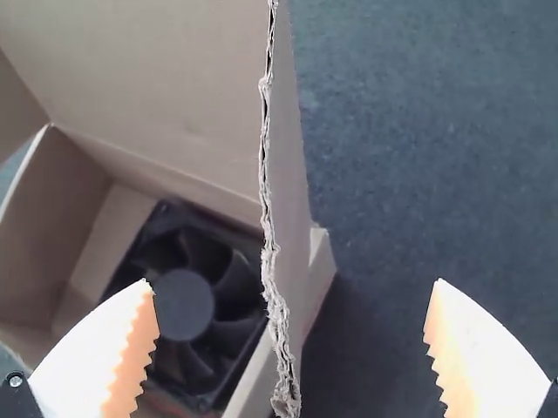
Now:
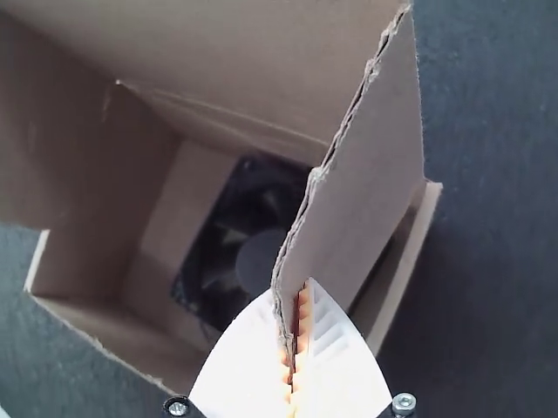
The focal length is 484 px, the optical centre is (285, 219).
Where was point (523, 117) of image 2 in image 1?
[430, 141]
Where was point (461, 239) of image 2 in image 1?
[366, 263]
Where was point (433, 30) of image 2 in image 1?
[340, 64]
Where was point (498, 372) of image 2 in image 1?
[415, 392]
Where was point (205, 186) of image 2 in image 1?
[125, 226]
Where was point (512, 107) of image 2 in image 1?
[418, 132]
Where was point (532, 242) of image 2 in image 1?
[442, 262]
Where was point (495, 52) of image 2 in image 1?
[402, 80]
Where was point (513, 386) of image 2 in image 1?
[433, 405]
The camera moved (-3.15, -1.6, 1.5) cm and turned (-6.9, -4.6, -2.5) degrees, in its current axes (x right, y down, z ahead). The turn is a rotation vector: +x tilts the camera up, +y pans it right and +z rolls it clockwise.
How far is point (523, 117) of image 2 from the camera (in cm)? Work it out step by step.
Match in image 1: (430, 141)
Lens distortion: too large to triangulate
Estimated depth: about 26.3 cm
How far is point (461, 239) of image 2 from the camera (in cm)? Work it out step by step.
Match in image 1: (366, 263)
Lens distortion: too large to triangulate
Estimated depth: about 25.9 cm
